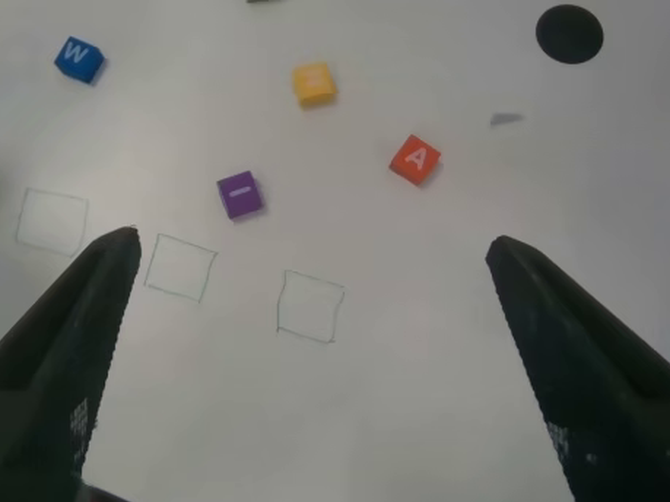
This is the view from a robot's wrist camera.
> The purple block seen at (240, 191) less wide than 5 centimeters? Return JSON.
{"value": true}
